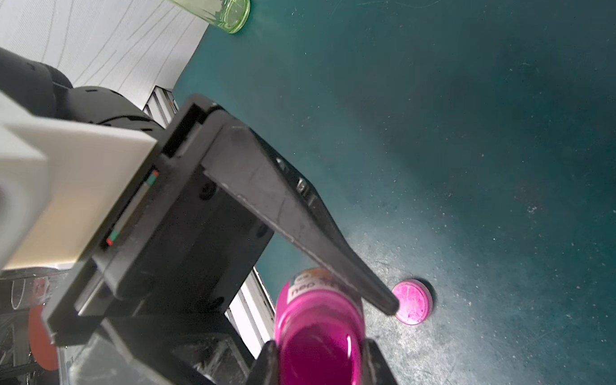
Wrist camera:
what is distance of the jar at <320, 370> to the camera It's roughly 0.089 m from the lens.
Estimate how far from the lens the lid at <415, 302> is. Around 0.254 m.
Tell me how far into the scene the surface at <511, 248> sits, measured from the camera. Estimated at 0.224 m.
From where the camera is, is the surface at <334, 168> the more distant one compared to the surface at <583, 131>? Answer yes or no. yes
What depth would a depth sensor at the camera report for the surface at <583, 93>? Approximately 0.211 m.
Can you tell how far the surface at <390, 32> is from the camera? Its depth is about 0.308 m.
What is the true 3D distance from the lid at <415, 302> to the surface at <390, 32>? The distance is about 0.247 m.
